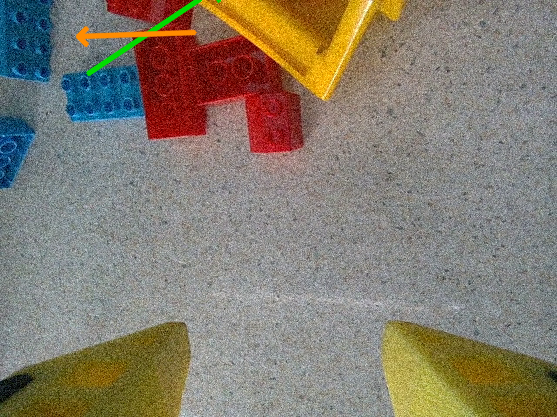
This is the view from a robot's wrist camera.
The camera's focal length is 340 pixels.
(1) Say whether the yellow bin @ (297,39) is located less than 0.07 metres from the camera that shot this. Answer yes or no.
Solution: No.
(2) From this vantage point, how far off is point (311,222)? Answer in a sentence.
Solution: Along the camera's viewing axis, point (311,222) is 0.222 metres out.
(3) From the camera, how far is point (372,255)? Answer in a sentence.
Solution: From where the picture was taken, point (372,255) is about 0.215 metres away.
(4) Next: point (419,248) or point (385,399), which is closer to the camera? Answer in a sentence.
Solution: Comparing how far point (419,248) and point (385,399) are from the camera, the nearer is point (419,248).
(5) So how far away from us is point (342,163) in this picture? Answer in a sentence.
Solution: The camera's distance to point (342,163) comes out to 0.207 metres.
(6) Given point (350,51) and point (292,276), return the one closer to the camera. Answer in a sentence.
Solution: Between point (292,276) and point (350,51), the nearer to the camera turns out to be point (350,51).
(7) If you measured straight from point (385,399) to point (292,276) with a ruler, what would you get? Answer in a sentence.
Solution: Point (385,399) and point (292,276) sit about 0.109 metres from each other.
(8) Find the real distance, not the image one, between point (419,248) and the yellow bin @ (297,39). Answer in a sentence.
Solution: The straight-line distance between point (419,248) and the yellow bin @ (297,39) is 0.136 metres.
